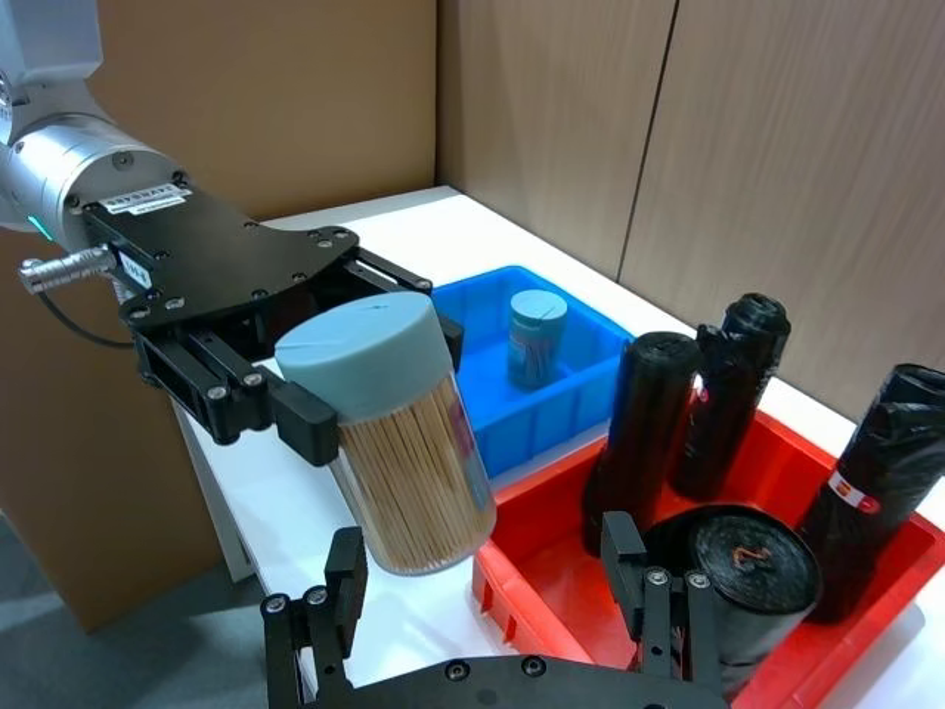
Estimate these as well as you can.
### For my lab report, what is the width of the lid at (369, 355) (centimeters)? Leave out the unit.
4.3

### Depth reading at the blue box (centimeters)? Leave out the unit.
42.4

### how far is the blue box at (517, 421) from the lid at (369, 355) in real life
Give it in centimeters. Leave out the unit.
28.1

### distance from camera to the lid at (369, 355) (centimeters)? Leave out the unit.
15.3

